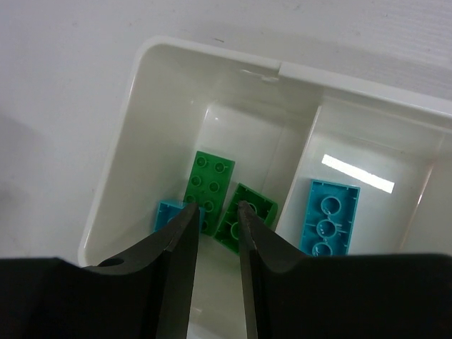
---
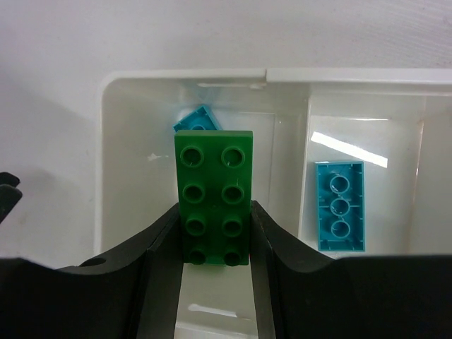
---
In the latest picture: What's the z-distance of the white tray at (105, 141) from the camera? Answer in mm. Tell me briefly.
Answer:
Depth: 159 mm.
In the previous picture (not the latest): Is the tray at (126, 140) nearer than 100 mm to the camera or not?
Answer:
No
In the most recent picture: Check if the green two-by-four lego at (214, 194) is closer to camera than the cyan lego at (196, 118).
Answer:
Yes
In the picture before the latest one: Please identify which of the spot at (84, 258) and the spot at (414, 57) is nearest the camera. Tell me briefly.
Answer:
The nearer one is the spot at (84, 258).
